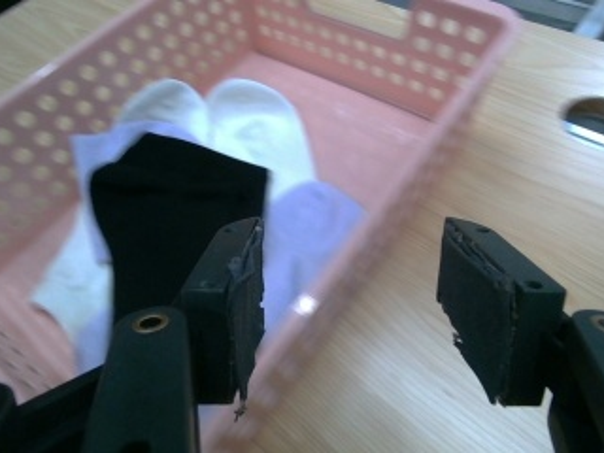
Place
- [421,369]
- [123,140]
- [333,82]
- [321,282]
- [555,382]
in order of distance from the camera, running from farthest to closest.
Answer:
[333,82] > [123,140] > [421,369] > [321,282] > [555,382]

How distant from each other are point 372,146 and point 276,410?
0.572 feet

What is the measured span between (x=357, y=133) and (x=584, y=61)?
0.181 meters

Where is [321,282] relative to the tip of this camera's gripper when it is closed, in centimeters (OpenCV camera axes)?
(-0.6, 1.3, 3.3)

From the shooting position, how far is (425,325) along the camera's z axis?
0.214 m

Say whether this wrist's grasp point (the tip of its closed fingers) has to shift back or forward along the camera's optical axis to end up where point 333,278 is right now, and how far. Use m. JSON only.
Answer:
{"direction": "forward", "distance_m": 0.035}

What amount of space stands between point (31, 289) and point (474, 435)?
0.260m

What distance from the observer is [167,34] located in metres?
0.278

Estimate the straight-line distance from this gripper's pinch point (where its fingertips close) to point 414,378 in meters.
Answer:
0.121

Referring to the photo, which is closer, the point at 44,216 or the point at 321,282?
the point at 321,282

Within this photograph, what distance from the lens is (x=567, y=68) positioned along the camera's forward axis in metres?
0.294

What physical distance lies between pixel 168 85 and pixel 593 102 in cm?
29.5

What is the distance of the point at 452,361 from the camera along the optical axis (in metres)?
0.203

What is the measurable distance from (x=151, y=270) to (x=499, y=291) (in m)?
0.189

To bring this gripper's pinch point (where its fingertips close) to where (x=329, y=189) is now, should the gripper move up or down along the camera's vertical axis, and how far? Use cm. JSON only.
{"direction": "up", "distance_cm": 2.9}

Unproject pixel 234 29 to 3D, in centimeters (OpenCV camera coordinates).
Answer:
(-5.2, -15.4, 32.1)

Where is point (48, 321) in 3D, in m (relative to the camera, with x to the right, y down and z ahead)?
(-0.147, 0.055, 0.242)

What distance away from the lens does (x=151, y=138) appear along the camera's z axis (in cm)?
26.3

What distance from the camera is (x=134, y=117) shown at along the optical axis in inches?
11.07

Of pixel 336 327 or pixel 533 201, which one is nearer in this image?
pixel 336 327

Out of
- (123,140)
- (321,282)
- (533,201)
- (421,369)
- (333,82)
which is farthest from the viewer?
(333,82)

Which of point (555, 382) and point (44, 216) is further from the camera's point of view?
point (44, 216)

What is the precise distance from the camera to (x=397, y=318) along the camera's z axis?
0.218 meters

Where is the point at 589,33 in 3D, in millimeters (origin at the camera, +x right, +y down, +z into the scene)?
(839, -564, 1155)

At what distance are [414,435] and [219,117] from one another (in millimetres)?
233

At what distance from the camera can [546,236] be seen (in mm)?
230

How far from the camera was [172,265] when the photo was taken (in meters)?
0.221
